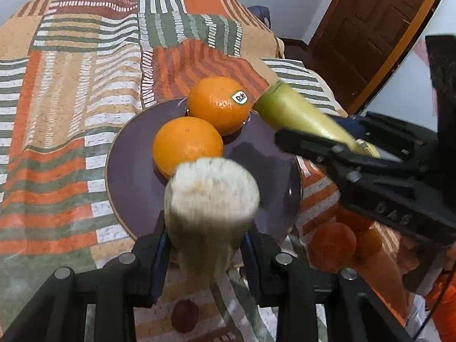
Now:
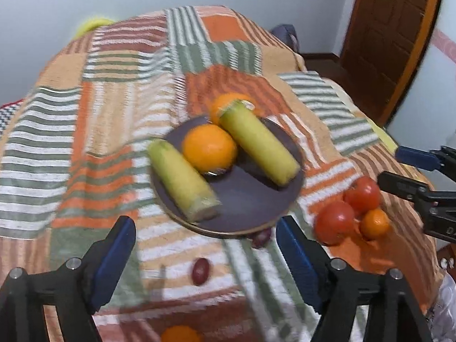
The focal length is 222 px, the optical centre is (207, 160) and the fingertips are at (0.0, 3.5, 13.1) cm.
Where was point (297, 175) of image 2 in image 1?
[292, 185]
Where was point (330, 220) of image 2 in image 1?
[328, 244]
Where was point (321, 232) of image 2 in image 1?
[319, 258]
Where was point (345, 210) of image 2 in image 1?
[346, 234]
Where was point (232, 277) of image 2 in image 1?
[221, 318]
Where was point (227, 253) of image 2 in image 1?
[213, 290]
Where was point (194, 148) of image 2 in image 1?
[168, 147]
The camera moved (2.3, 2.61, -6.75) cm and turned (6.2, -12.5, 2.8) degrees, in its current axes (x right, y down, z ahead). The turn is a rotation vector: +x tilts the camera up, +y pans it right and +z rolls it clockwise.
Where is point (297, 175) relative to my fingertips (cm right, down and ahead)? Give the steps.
Match in image 1: (292, 185)
Lens distortion: small
Corrected for the turn = (292, 185) rotated by (-6.2, 12.5, -2.8) degrees = (358, 208)
Shift in x = 358 - 297 = 61 px
Pixels from centre = 358 - 207 = 151 px
Depth = (focal length * move right - pixels from centre * move ahead) / shift = (222 * 2.3 - 151 * (-6.75)) / 61 = (510.6 - (-1019.25)) / 61 = 1529.85 / 61 = 25.1 cm
Right of the camera: about 10.9 cm
Down from the camera: about 1.8 cm
From the fingertips = (right, down, depth) - fingertips = (10.9, 1.8, 25.1) - (0.0, 3.5, 13.1) = (10.9, -1.7, 12.0) cm
Is that point where the fingertips would close? no
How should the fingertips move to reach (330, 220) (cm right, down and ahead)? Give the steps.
Match in image 1: (328, 244)
Lens distortion: too large to triangulate
Estimated depth: about 19.5 cm
Right of the camera: about 12.5 cm
Down from the camera: about 6.1 cm
From the fingertips = (right, down, depth) - fingertips = (12.5, 6.1, 19.5) - (0.0, 3.5, 13.1) = (12.5, 2.6, 6.4) cm
Is that point where the fingertips would close? no
